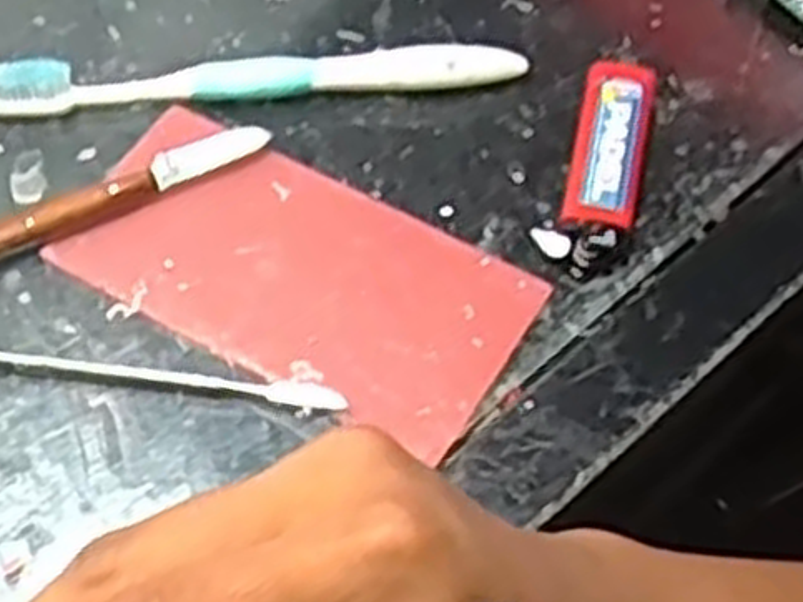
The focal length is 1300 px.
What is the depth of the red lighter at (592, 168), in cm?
42.5
